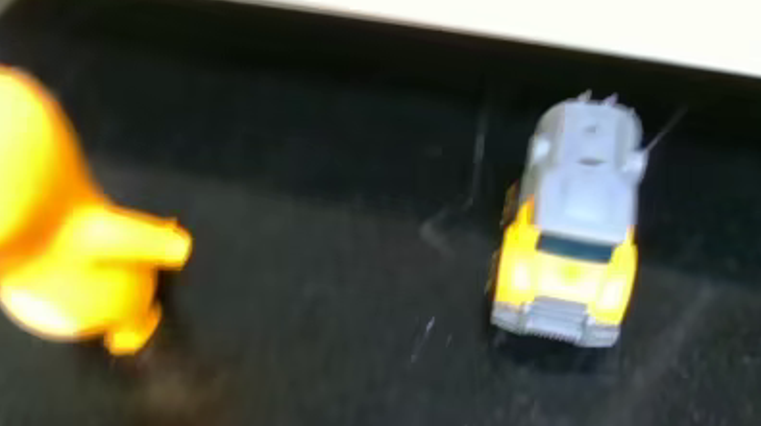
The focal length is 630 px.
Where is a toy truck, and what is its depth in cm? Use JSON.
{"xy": [567, 258], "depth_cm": 26.4}
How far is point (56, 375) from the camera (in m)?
0.295
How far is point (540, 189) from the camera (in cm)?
26.6
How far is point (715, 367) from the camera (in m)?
0.293
